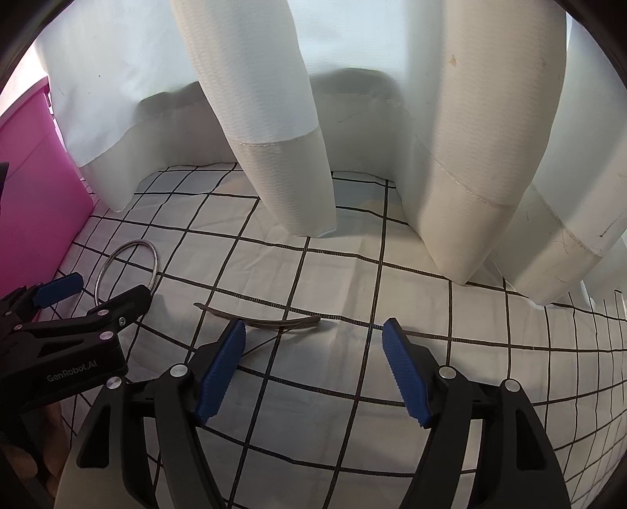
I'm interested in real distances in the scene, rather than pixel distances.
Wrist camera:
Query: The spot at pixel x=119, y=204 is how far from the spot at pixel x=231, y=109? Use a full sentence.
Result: The Euclidean distance from the spot at pixel x=231, y=109 to the spot at pixel x=119, y=204 measures 0.196 meters.
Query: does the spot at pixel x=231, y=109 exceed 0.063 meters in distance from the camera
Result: Yes
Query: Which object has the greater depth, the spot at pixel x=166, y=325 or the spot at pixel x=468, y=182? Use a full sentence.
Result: Looking at the spot at pixel x=166, y=325 and the spot at pixel x=468, y=182, the one further back is the spot at pixel x=166, y=325.
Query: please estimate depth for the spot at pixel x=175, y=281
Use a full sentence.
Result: The distance between the camera and the spot at pixel x=175, y=281 comes out to 0.143 meters.
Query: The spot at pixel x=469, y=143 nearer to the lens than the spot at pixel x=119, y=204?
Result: Yes
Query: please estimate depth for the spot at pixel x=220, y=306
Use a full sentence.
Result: The distance between the camera and the spot at pixel x=220, y=306 comes out to 0.133 meters.
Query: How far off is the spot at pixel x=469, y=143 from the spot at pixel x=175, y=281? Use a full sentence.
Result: The spot at pixel x=175, y=281 and the spot at pixel x=469, y=143 sit about 0.179 meters from each other.
